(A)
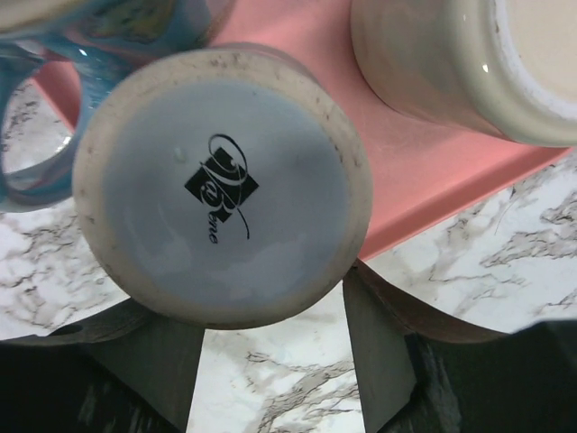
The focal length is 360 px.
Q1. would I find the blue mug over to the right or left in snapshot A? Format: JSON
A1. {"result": "left"}

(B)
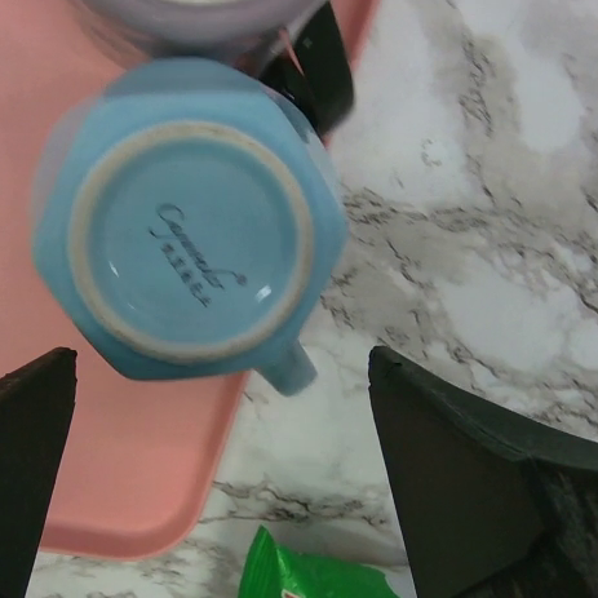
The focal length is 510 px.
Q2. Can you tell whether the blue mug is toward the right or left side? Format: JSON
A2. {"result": "left"}

